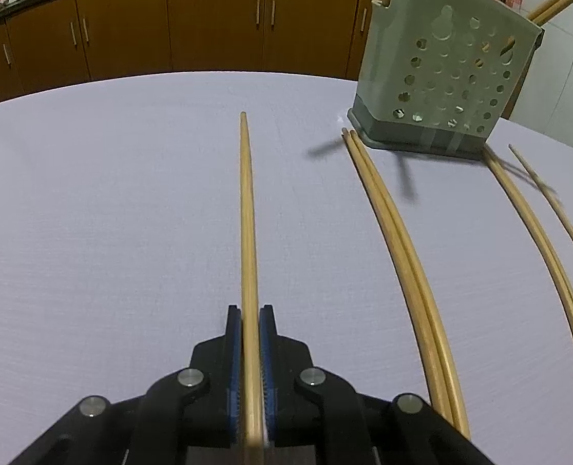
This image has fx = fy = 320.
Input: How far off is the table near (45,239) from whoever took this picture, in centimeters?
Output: Around 14.1cm.
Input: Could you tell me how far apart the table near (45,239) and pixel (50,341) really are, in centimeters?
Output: About 6.5cm, straight-line.
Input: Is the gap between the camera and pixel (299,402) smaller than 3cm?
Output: no
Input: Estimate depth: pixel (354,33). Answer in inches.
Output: I'd say 44.4in.
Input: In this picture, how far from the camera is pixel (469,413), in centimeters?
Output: The depth is 10.9cm.
